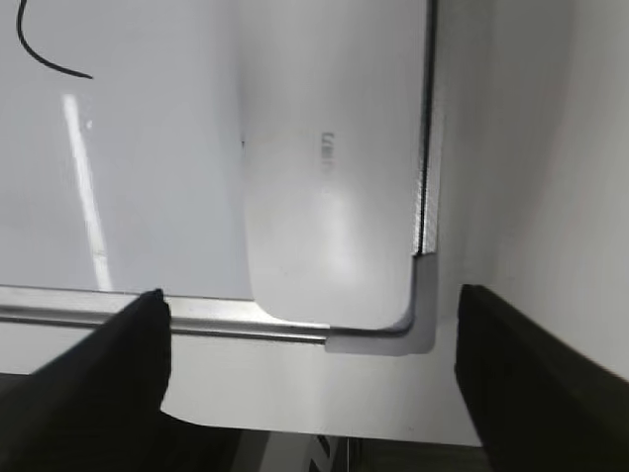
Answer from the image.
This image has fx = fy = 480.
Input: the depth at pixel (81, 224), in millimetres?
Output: I'd estimate 226 millimetres.
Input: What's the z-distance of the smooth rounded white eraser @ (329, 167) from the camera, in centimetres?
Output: Depth: 16.9 centimetres.
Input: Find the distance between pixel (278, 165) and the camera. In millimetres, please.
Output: 172 millimetres, roughly.
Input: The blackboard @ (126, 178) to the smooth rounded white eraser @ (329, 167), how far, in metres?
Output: Estimated: 0.100 metres.
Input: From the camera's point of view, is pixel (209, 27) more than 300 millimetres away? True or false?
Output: False
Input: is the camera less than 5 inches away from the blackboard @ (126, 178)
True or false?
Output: False
